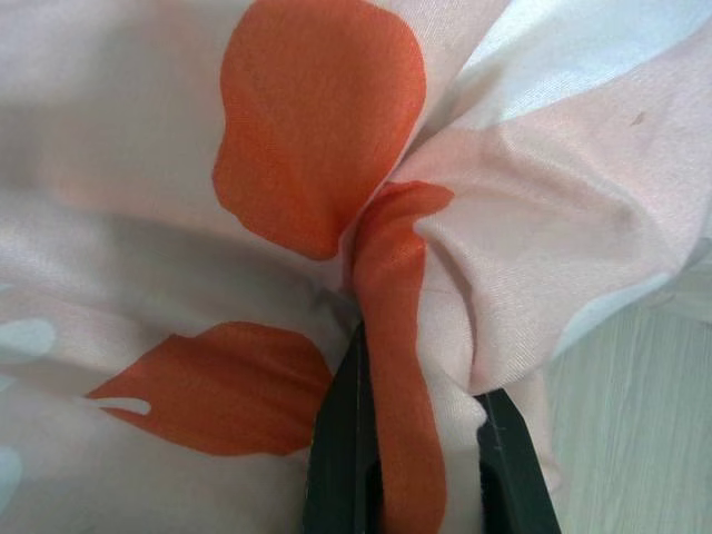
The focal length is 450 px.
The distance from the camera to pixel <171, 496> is 8.1 cm.
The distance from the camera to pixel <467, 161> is 7.7 cm.
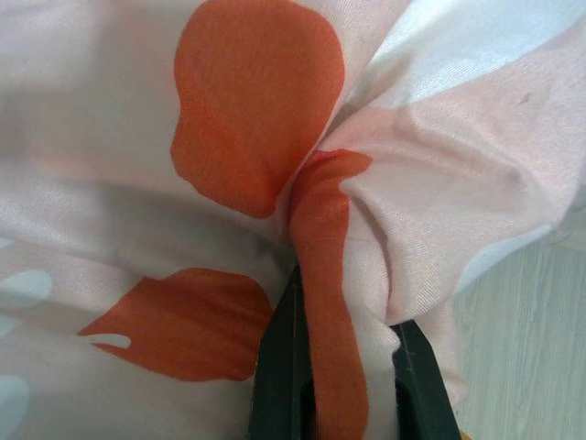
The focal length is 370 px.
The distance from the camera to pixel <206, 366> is 8.9 cm.
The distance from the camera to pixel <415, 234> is 6.5 cm.
